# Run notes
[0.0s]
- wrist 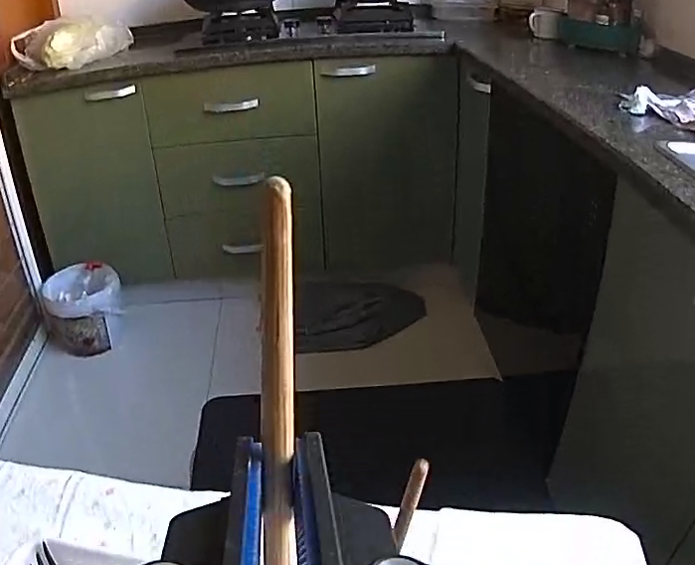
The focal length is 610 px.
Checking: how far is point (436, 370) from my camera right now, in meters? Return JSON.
{"answer_m": 1.61}
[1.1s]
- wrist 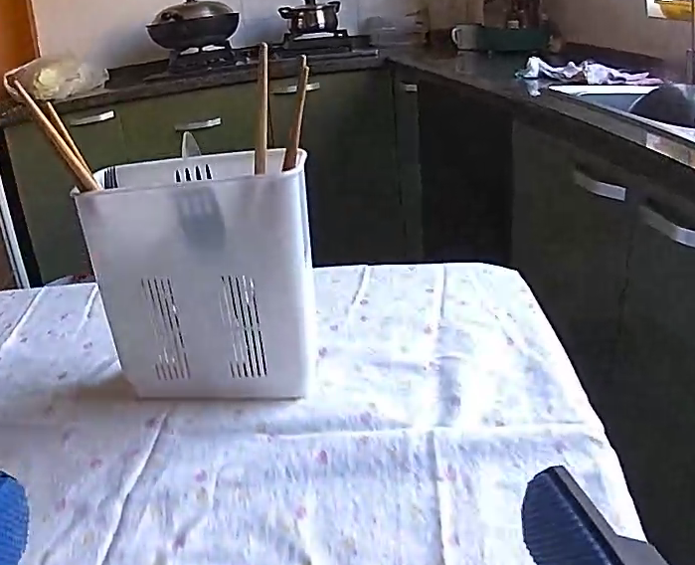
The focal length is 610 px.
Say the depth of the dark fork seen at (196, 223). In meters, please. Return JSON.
{"answer_m": 0.35}
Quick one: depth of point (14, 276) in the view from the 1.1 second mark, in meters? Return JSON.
{"answer_m": 1.77}
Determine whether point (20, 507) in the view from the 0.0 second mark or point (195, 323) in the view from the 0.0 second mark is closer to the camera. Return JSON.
{"answer": "point (20, 507) in the view from the 0.0 second mark"}
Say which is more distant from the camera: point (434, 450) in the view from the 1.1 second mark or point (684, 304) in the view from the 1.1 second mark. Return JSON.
{"answer": "point (684, 304) in the view from the 1.1 second mark"}
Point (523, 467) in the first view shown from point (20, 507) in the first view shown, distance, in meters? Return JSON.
{"answer_m": 1.13}
